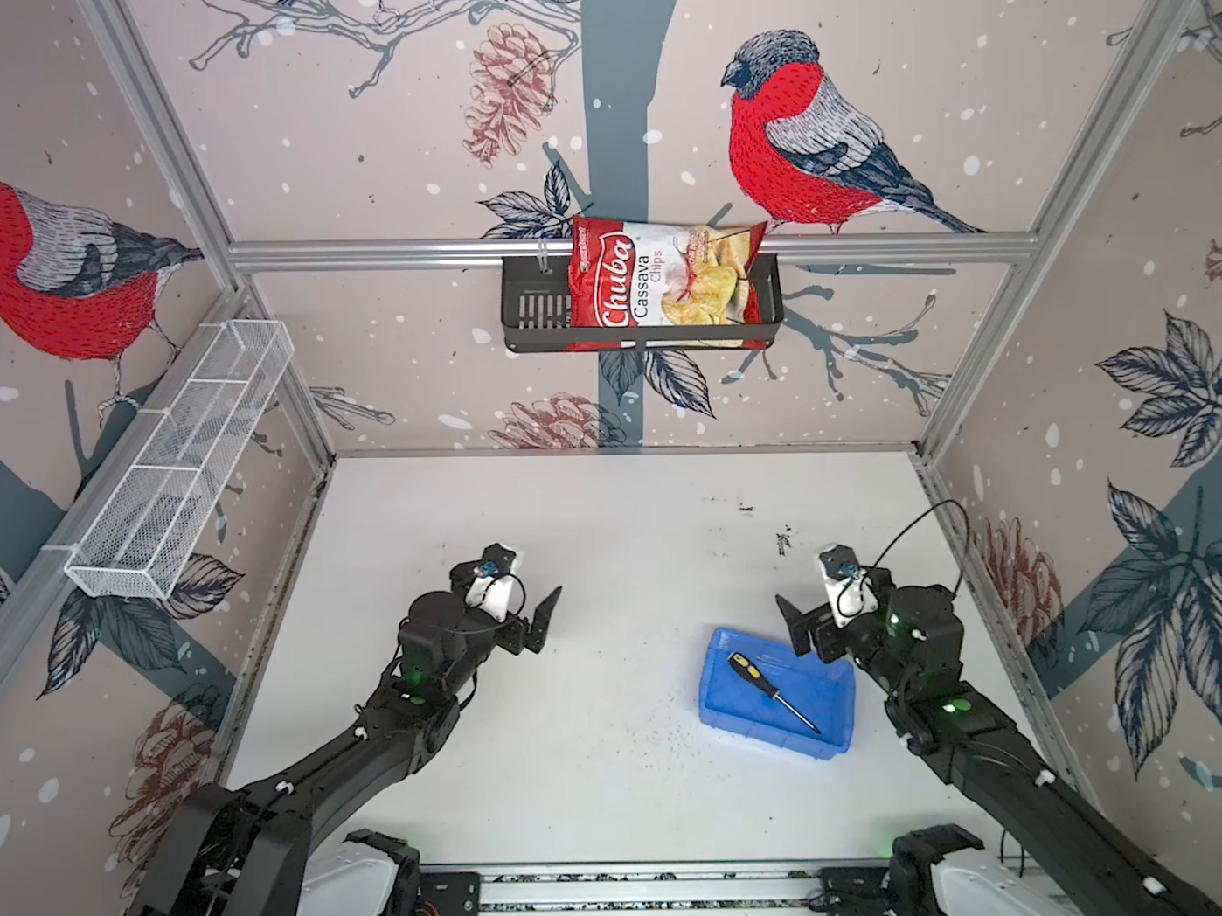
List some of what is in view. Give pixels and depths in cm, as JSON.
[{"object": "black yellow screwdriver", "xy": [748, 668], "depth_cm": 91.9}, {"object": "white wire mesh shelf", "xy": [170, 489], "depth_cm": 76.3}]
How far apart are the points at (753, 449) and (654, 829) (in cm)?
73.6
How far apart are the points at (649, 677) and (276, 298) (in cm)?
83.8
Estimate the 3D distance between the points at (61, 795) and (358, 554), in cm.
50.2
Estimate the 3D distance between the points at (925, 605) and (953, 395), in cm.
69.4
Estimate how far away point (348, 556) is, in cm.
109.4
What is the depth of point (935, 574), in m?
1.056
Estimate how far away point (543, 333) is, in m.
0.942
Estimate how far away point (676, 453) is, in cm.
126.2
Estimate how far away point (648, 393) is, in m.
1.186
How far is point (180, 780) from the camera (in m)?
0.848
